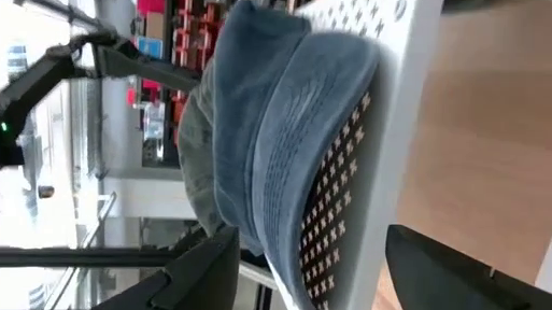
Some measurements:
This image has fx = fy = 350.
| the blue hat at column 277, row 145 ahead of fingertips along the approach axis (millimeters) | 61 |
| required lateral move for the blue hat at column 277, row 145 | left |
